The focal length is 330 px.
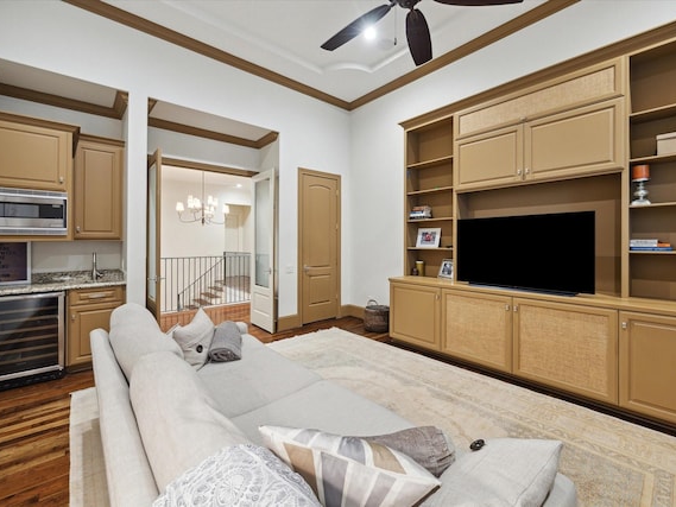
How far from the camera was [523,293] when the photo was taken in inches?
115

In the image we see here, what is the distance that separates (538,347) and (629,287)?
83cm

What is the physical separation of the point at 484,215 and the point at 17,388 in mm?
4835

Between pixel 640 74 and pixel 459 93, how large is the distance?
1.77m

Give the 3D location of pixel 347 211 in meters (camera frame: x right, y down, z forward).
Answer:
(0.17, -0.71, 5.61)

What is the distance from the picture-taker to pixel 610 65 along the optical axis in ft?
8.58

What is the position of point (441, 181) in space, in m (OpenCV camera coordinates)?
(1.33, -0.92, 4.17)

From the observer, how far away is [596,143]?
269 cm

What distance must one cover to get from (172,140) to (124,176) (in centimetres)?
106

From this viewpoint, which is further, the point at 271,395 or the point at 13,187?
the point at 13,187

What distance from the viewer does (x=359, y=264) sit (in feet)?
17.9

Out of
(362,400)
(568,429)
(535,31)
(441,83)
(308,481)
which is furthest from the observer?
(441,83)

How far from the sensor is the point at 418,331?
12.4ft

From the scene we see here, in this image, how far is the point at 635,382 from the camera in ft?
7.61

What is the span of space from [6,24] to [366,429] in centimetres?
431

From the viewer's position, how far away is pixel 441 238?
4147 mm

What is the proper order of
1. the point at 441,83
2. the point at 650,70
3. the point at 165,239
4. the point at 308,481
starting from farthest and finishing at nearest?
the point at 165,239 → the point at 441,83 → the point at 650,70 → the point at 308,481

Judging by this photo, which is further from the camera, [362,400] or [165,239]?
[165,239]

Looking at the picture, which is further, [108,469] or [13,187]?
[13,187]

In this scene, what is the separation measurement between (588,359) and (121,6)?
210 inches

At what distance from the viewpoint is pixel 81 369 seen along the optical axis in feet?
11.1

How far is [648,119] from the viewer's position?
2.61 metres

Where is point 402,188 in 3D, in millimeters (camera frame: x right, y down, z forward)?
(927, -935, 4702)
